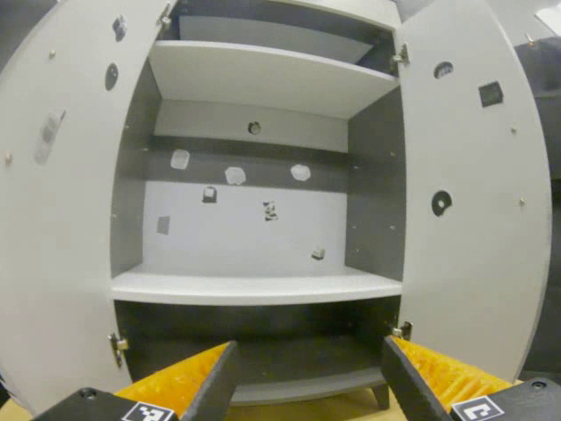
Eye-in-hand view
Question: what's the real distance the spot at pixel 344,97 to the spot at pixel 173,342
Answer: Approx. 720 millimetres.

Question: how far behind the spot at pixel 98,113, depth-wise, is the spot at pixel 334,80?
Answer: Approx. 260 millimetres.

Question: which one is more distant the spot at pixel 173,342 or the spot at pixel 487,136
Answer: The spot at pixel 173,342.

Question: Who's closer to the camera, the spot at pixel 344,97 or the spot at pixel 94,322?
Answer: The spot at pixel 94,322.

